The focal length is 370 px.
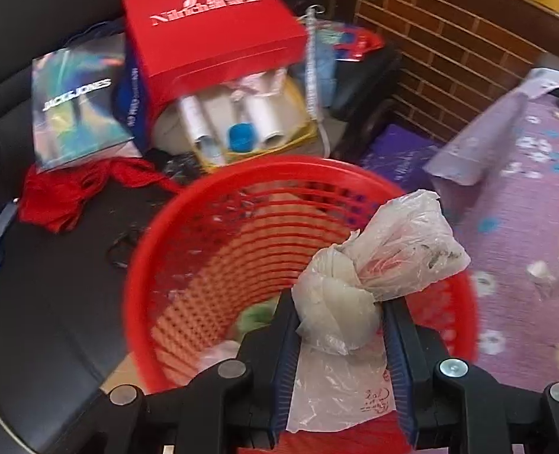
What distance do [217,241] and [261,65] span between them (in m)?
0.571

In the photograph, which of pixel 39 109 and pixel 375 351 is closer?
pixel 375 351

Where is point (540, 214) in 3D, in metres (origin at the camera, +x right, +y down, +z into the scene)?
(0.244, -0.009, 0.279)

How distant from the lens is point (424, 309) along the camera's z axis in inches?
9.06

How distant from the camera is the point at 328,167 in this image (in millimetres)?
254

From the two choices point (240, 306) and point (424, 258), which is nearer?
point (424, 258)

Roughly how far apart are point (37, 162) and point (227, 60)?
1.492 ft

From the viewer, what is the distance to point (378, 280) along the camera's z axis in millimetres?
103

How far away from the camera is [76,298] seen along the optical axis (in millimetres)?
579

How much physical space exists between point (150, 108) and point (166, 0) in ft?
0.822

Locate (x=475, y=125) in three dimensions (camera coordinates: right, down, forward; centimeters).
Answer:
(32.5, -17.1, 53.0)

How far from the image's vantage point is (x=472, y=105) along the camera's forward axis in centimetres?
89.0

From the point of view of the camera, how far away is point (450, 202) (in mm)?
624

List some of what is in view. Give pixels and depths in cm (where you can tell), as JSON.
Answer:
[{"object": "red gift bag", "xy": [221, 42], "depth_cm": 65.3}, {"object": "red mesh basket", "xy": [203, 260]}, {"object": "crumpled clear plastic bag", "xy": [380, 266]}]

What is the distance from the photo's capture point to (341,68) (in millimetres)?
844

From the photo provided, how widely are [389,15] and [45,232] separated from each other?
1072 mm

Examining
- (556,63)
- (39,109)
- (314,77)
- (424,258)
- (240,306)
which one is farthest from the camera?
(314,77)

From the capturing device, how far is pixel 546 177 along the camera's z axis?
30.7 centimetres
